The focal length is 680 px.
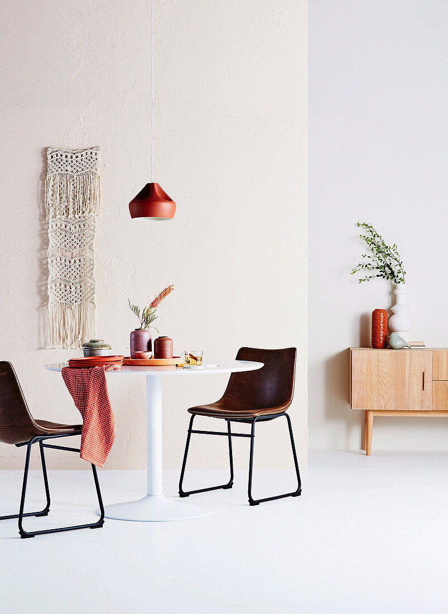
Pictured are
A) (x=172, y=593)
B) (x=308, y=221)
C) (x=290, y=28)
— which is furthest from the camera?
(x=308, y=221)

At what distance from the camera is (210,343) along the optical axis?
159 inches

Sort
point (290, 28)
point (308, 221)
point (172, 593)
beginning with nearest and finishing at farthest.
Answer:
point (172, 593) → point (290, 28) → point (308, 221)

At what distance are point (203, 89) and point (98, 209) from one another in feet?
3.14

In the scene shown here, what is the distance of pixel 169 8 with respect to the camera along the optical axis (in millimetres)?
4059

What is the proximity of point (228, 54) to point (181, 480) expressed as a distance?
2.48m

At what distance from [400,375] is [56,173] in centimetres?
246

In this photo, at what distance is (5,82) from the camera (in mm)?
4059

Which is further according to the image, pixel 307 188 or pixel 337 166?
pixel 337 166

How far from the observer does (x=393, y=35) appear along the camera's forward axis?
4785 mm

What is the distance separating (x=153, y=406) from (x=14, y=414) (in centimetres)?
62

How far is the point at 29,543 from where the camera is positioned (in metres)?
2.59

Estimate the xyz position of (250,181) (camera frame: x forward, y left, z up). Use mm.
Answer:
(4047, -157, 753)

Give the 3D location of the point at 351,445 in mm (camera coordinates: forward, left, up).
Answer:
(4758, -899, -975)

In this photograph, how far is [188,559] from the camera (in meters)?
2.39

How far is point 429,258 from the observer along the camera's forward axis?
473cm

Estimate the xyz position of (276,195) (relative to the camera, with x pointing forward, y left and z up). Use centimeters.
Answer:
(405, -31, 67)

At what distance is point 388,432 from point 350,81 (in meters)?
2.50

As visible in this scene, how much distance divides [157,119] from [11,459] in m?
2.21

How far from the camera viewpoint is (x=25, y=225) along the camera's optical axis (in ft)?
13.3

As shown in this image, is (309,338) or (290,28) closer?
(290,28)

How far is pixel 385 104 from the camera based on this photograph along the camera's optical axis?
15.7 ft

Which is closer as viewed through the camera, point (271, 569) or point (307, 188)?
point (271, 569)
